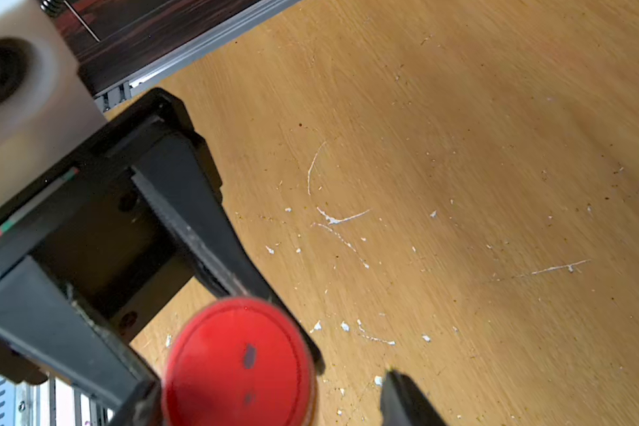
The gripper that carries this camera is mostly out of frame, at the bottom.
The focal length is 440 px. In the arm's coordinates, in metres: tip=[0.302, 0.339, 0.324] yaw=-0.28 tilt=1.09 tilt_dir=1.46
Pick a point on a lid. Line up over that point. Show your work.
Lid: pixel (238, 388)
Spot straight below the gripper: (264, 401)
Offset right in the image: about -0.005 m
Offset up in the image: about 0.002 m
Image right, in the arm's axes = (cos(yaw), sin(yaw)) = (cos(-0.28), sin(-0.28)) = (0.961, -0.276)
Image up, in the arm's axes = (-sin(yaw), cos(yaw)) = (0.276, 0.961)
Move = offset right * image right + offset up * image up = -0.005 * (0.961, -0.276) + 0.002 * (0.276, 0.961) = (-0.004, 0.003) m
New position = tip + move = (0.302, 0.339) + (-0.004, 0.003) = (0.298, 0.342) m
Length of the move = sqrt((-0.004)^2 + 0.003^2) = 0.005 m
Lined up to begin with (within 0.02 m)? 0.005 < 0.02, so yes
